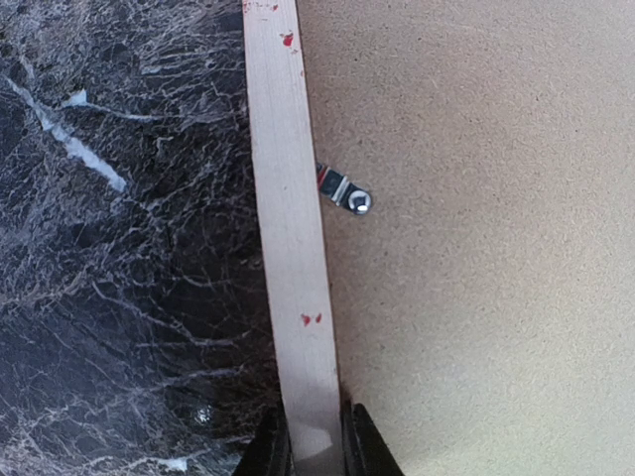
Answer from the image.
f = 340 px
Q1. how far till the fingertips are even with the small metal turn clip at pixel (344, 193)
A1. Approx. 33 millimetres

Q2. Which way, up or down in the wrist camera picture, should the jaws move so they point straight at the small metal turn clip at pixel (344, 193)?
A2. Up

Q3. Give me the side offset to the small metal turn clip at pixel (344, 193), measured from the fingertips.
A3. Right 8 millimetres

